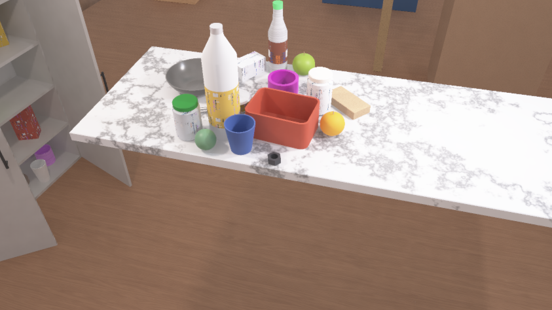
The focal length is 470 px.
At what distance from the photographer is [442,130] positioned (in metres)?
1.30

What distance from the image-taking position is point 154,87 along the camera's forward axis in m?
1.47

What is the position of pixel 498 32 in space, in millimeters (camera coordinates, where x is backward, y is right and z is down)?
(-2523, 1186, -654)

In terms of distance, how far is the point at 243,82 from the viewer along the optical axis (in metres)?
1.49

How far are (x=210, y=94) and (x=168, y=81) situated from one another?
288mm

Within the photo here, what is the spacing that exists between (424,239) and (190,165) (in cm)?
127.9

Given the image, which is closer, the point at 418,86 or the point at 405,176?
the point at 405,176

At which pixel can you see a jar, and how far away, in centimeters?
[186,116], 121.4 centimeters

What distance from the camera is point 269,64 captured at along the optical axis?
152.0 centimetres

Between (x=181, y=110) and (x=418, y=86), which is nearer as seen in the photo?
(x=181, y=110)

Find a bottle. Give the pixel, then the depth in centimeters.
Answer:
(220, 80), 115.2 centimeters

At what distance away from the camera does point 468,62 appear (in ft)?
8.77

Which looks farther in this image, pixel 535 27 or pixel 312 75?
pixel 535 27

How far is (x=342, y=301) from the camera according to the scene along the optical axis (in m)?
1.96

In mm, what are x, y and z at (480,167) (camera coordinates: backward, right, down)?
(-1192, 515, 31)

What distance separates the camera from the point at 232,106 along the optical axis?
1.22 metres

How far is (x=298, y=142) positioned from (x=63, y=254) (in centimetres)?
145.7

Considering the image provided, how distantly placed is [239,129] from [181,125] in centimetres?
15.3

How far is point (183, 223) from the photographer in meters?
2.28
